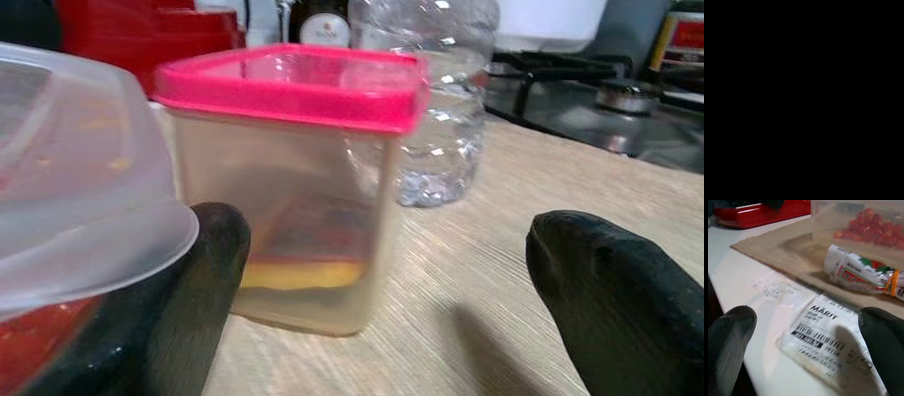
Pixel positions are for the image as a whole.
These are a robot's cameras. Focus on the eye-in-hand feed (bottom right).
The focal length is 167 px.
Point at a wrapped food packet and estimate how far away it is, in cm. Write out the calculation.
Position in the image: (872, 279)
Edge pixels: (869, 293), (879, 262)
Size in the image = √((879 - 869)² + (293 - 262)²) = 33 px
True size ≈ 2.8 cm
Depth = focal length × true size / size in the image = 167 × 2.8 / 33 = 14.2 cm
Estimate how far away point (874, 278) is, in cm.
13.6
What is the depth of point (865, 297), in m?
0.14
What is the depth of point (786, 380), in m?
0.10
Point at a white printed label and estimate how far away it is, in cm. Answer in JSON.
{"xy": [832, 339], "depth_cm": 12.2}
